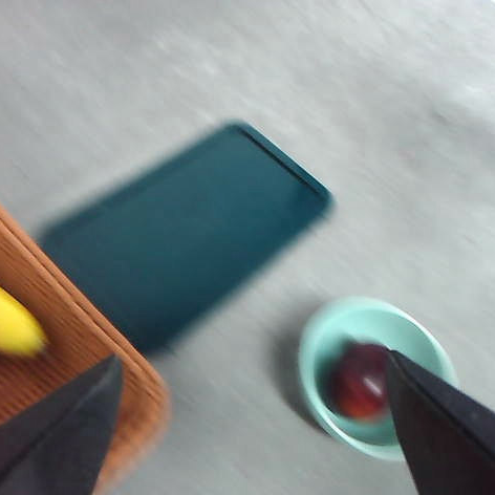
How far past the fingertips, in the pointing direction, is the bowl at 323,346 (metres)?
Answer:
0.247
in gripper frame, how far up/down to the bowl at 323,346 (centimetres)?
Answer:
14.6 down
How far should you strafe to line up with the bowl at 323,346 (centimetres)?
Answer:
5.7 to the right
